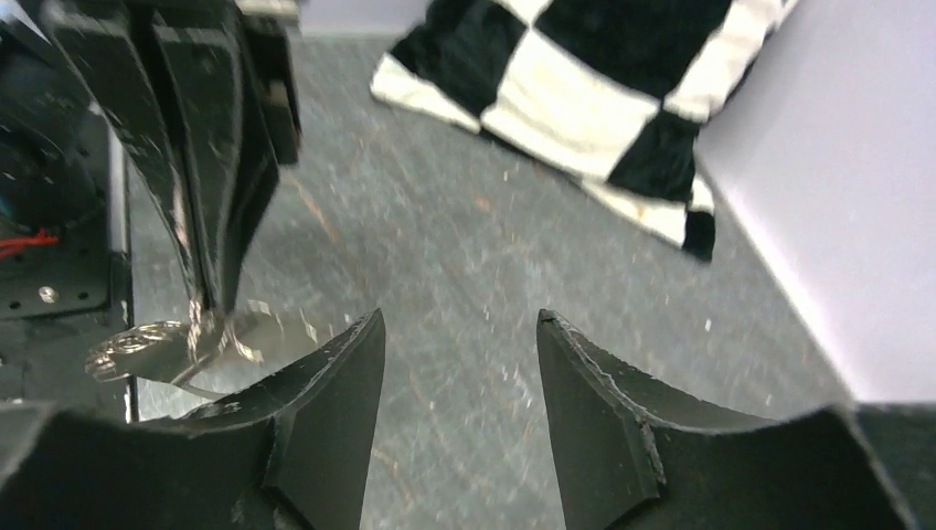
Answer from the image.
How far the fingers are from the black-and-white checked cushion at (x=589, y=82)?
42.1 cm
